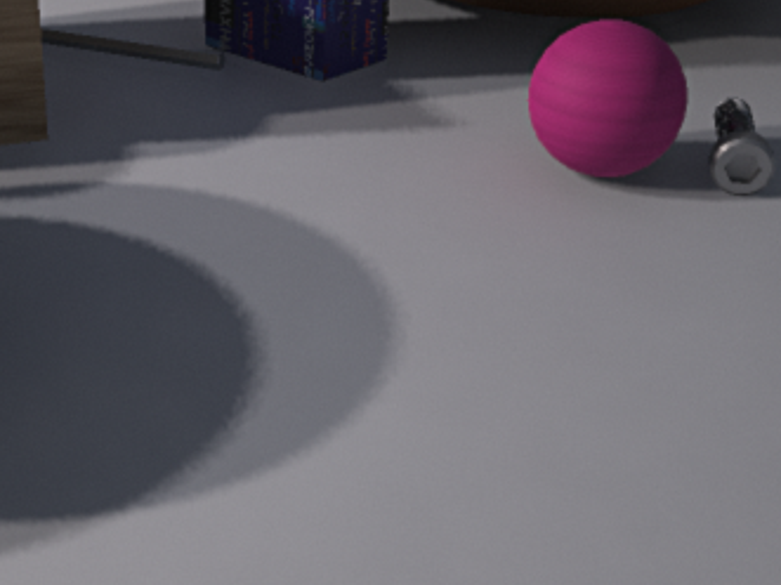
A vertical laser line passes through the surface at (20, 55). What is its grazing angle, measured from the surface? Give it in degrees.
0°
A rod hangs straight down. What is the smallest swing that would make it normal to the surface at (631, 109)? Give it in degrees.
78°
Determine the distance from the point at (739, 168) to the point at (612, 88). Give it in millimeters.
43 mm
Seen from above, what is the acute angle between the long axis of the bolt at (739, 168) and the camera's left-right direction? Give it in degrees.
81°
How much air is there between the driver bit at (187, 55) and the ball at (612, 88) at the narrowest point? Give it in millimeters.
109 mm
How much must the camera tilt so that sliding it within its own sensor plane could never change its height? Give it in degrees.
62°
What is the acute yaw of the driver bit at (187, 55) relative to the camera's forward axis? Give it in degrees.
73°
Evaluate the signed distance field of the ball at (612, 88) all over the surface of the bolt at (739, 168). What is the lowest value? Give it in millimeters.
9 mm
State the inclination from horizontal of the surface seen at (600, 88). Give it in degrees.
64°
